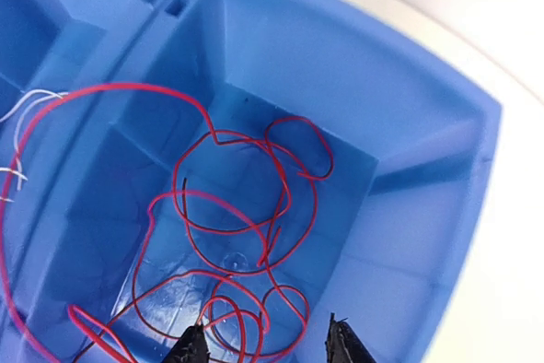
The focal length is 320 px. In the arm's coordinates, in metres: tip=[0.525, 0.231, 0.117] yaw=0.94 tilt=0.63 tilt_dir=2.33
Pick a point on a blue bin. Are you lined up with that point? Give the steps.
Blue bin: at (225, 31)
Going straight down, the gripper lands at: (244, 284)
Offset right in the image ≈ -0.013 m
Offset up in the image ≈ 0.139 m
Image right, in the arm's axes = (cos(yaw), sin(yaw)) = (cos(0.94), sin(0.94)) = (0.590, 0.808)
Image up, in the arm's axes = (-sin(yaw), cos(yaw)) = (-0.808, 0.590)
Move = offset right × image right + offset up × image up = -0.013 × (0.590, 0.808) + 0.139 × (-0.808, 0.590) = (-0.120, 0.072) m
Goal = tip + move = (0.525, 0.231) + (-0.120, 0.072) = (0.405, 0.303) m
Length of the move = √((-0.120)² + 0.072²) = 0.140 m
Lined up (within 0.02 m)? 0.140 ≥ 0.02, so no
